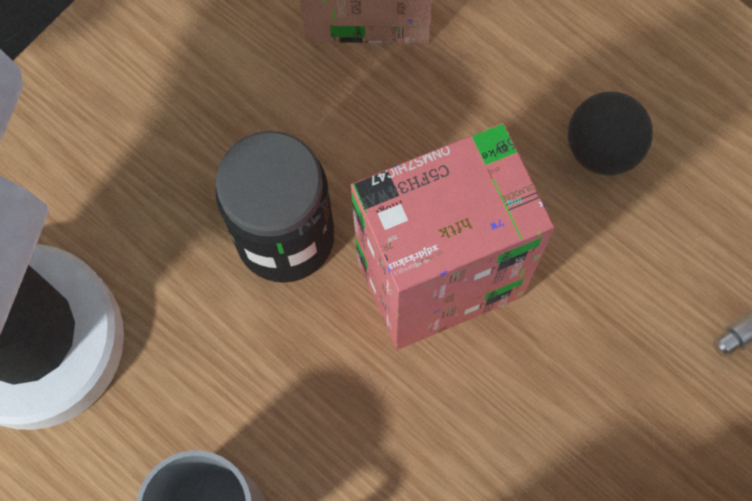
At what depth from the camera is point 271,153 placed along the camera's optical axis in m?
0.71

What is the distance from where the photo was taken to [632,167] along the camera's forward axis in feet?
2.64

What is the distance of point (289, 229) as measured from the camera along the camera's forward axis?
0.71 meters

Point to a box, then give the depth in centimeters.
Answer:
(449,234), 65.0 centimeters

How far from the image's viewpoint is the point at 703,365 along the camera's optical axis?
0.80 meters

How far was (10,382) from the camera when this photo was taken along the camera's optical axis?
2.471 ft

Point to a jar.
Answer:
(276, 206)

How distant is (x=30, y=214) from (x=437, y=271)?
0.21 meters

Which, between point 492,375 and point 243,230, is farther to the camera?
point 492,375

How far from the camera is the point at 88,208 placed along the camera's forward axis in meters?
0.83

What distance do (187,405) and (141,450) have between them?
0.04m

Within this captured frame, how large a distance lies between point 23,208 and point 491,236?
24.5cm

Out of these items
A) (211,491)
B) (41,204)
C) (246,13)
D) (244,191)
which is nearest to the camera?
(41,204)

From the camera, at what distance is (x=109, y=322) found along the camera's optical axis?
30.43 inches

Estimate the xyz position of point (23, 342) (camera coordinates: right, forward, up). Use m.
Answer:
(-0.202, 0.690, -0.053)

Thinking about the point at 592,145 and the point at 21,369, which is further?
the point at 592,145

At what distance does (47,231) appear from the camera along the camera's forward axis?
2.709 ft

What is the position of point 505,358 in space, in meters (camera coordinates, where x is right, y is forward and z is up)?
(0.086, 0.799, -0.072)

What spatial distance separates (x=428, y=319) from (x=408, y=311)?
5.2cm
